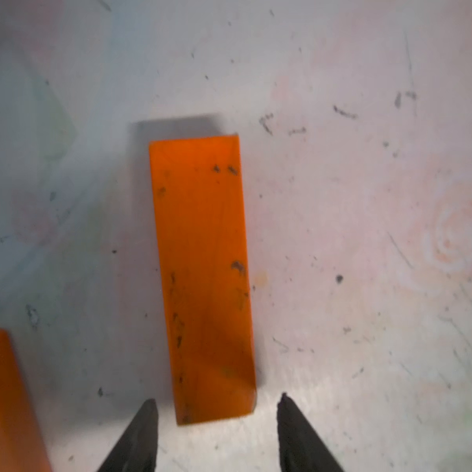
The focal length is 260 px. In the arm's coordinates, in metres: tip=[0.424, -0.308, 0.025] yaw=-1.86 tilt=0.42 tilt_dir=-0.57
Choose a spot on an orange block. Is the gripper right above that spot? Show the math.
Orange block: pixel (203, 277)
Where the gripper would land: (218, 400)
Gap right in the image ≈ -0.007 m
Gap up in the image ≈ 0.043 m
Image right, in the arm's axes = (cos(yaw), sin(yaw)) = (cos(-1.86), sin(-1.86)) = (-0.285, -0.958)
Image up, in the arm's axes = (-sin(yaw), cos(yaw)) = (0.958, -0.285)
Move = gap right · image right + gap up · image up = -0.007 · (-0.285, -0.958) + 0.043 · (0.958, -0.285) = (0.043, -0.006) m
Target = tip + move = (0.424, -0.308) + (0.043, -0.006) = (0.467, -0.314) m
Length of the move = √(0.043² + (-0.006)²) = 0.043 m
Lined up (within 0.02 m)? 0.043 ≥ 0.02, so no
